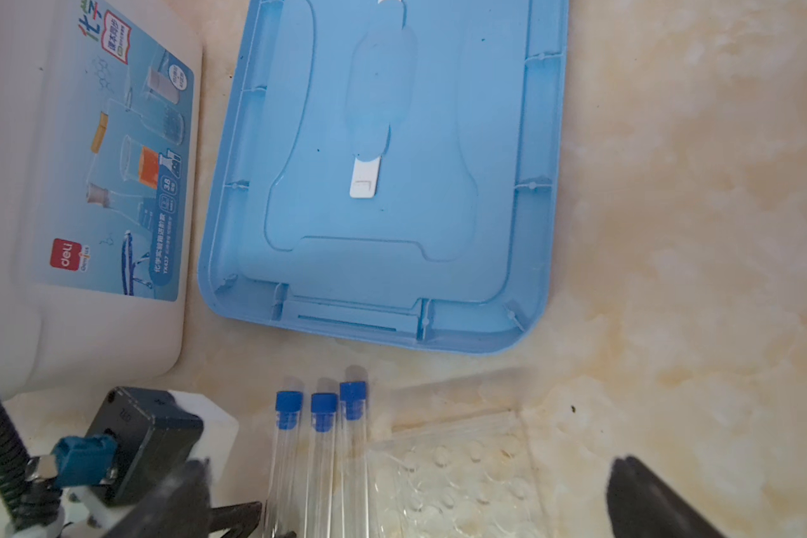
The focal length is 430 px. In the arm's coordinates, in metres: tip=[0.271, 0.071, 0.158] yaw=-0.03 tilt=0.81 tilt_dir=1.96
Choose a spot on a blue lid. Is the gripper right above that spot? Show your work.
Blue lid: at (379, 231)
Going straight down, the gripper lands at: (511, 410)
Error right in the picture ≈ -0.077 m
Error up in the picture ≈ 0.100 m
Picture right, in the arm's axes = (cos(yaw), sin(yaw)) = (cos(-0.03), sin(-0.03)) = (1.000, -0.030)
Picture up, in the arm's axes = (-sin(yaw), cos(yaw)) = (0.030, 1.000)
Move = error right · picture right + error up · picture up = -0.077 · (1.000, -0.030) + 0.100 · (0.030, 1.000) = (-0.074, 0.102) m
Goal = tip + move = (0.271, 0.071) + (-0.074, 0.102) = (0.197, 0.173) m
Length of the move = √((-0.074)² + 0.102²) = 0.126 m
Lined up (within 0.02 m)? 0.126 ≥ 0.02, so no
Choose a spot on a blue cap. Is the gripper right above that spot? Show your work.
Blue cap: at (353, 390)
Going straight down, the gripper lands at: (511, 410)
Error right in the picture ≈ -0.090 m
Error up in the picture ≈ 0.008 m
Picture right, in the arm's axes = (cos(yaw), sin(yaw)) = (cos(-0.03), sin(-0.03)) = (1.000, -0.030)
Picture up, in the arm's axes = (-sin(yaw), cos(yaw)) = (0.030, 1.000)
Move = error right · picture right + error up · picture up = -0.090 · (1.000, -0.030) + 0.008 · (0.030, 1.000) = (-0.090, 0.011) m
Goal = tip + move = (0.271, 0.071) + (-0.090, 0.011) = (0.181, 0.082) m
Length of the move = √((-0.090)² + 0.011²) = 0.091 m
Lined up (within 0.02 m)? 0.091 ≥ 0.02, so no
